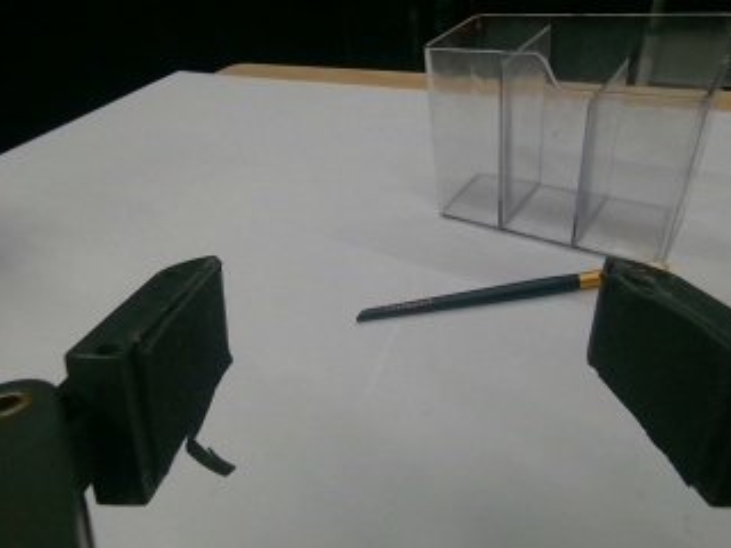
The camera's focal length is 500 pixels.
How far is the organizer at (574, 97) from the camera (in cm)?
23.2
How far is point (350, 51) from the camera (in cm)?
147.6
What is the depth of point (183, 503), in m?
0.188
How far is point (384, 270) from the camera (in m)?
0.279
